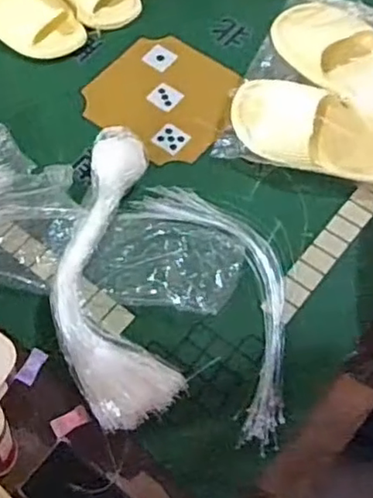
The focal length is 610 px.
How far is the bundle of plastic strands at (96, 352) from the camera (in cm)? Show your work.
Edge pixels: (96, 138), (146, 420)
Real size: about 36.1 cm
Apparent size = sqrt((146 - 96)^2 + (420 - 138)^2) = 286 px
Depth = focal length * real size / apparent size = 610 * 36.1 / 286 = 77.0 cm
